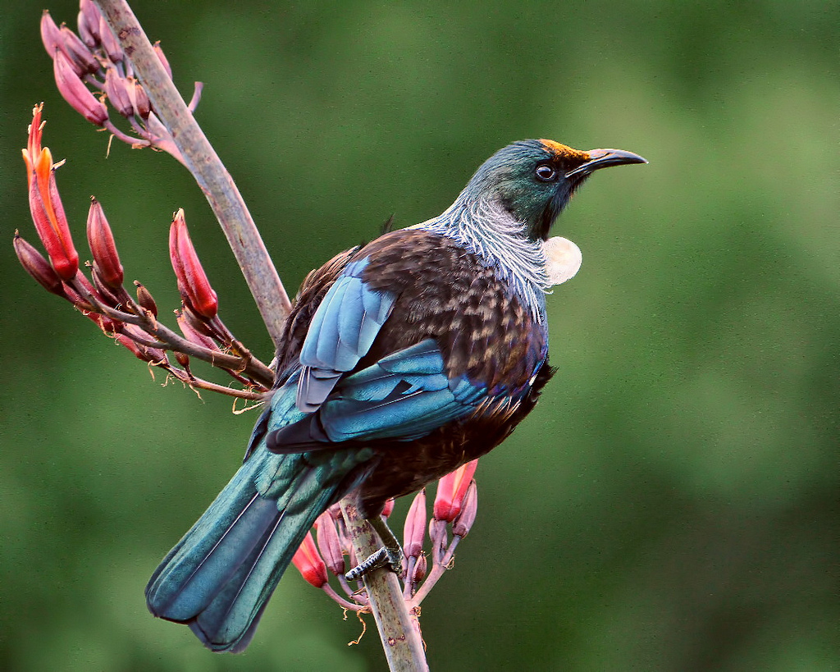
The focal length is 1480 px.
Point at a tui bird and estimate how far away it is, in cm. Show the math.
Pixel: (385, 384)
Endpoints: (184, 619), (583, 153)
Span in pixels = √((583 - 184)² + (619 - 153)²) = 613 px
True span ≈ 25.0 cm
Depth = focal length × true span / span in pixels = 1480 × 25.0 / 613 = 60.4 cm
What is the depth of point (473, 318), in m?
0.619
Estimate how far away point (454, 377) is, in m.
0.602
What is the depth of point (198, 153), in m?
0.601
